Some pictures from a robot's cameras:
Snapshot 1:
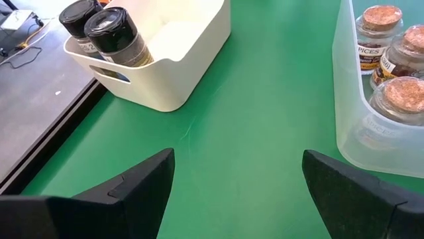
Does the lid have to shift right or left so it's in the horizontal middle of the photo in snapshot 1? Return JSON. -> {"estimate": "right"}
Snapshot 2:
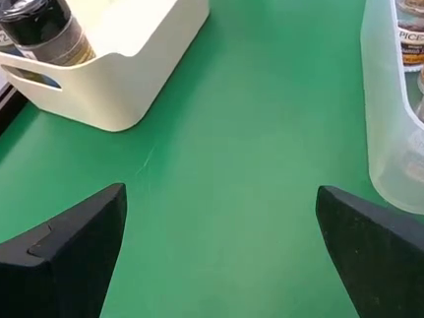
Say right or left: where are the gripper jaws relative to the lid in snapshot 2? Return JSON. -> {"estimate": "right"}
